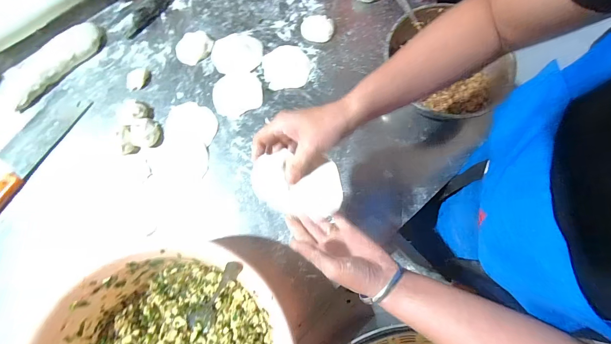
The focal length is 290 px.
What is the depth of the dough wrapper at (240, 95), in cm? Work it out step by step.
Endpoints: (211, 95), (263, 95)
True span ≈ 10.5 cm
Span in pixels = 263 − 211 = 52 px
Depth = focal length × true span / span in pixels = 290 × 10.5 / 52 = 58.6 cm
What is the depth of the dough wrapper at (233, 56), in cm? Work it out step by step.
Endpoints: (210, 55), (263, 55)
True span ≈ 11.1 cm
Span in pixels = 263 − 210 = 53 px
Depth = focal length × true span / span in pixels = 290 × 11.1 / 53 = 60.7 cm
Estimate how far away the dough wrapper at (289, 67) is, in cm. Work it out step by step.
Endpoints: (262, 67), (311, 67)
True span ≈ 10.5 cm
Span in pixels = 311 − 262 = 49 px
Depth = focal length × true span / span in pixels = 290 × 10.5 / 49 = 62.1 cm
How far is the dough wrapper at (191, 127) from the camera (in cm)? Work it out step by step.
Endpoints: (164, 124), (218, 124)
True span ≈ 10.7 cm
Span in pixels = 218 − 164 = 54 px
Depth = focal length × true span / span in pixels = 290 × 10.7 / 54 = 57.5 cm
